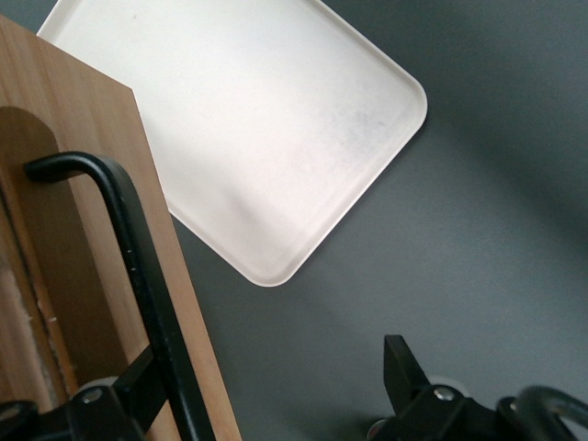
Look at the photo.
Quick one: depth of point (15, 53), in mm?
144 millimetres.

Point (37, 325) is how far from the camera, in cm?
11.8 centimetres.

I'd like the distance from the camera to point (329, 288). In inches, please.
15.3 inches.

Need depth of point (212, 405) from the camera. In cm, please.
20.6 centimetres.

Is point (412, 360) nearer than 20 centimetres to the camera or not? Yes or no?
Yes.

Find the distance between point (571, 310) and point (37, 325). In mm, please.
450 millimetres.

